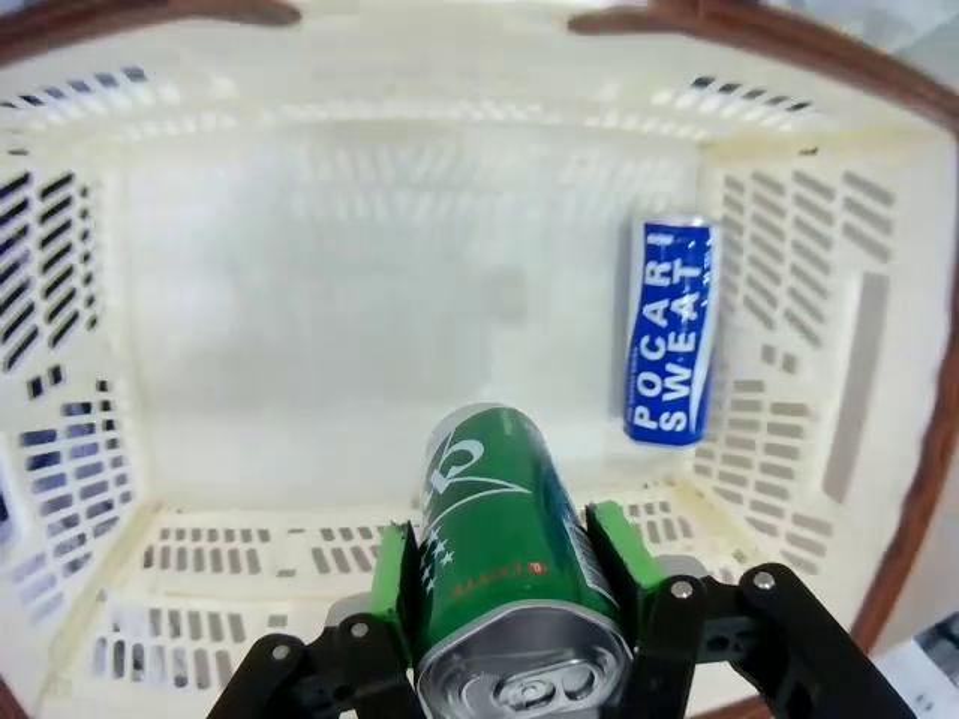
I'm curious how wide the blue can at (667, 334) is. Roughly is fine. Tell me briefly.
From the image, the width of the blue can at (667, 334) is estimated at 5 cm.

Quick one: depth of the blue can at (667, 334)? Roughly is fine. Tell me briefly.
The camera sees the blue can at (667, 334) at a depth of 29 cm.

